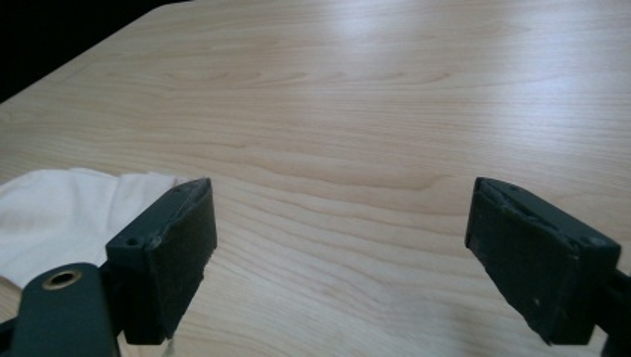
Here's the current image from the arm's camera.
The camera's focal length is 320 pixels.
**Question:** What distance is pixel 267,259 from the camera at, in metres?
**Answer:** Approximately 0.161 m.

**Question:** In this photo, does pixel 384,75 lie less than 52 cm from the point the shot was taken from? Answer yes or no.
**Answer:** Yes.

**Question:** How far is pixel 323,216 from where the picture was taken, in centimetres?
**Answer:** The depth is 17.0 cm.

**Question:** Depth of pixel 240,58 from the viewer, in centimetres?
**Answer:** Close to 34.2 cm.

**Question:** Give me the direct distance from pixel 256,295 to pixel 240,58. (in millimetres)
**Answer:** About 271 mm.

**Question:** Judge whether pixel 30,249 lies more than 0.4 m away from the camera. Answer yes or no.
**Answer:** No.

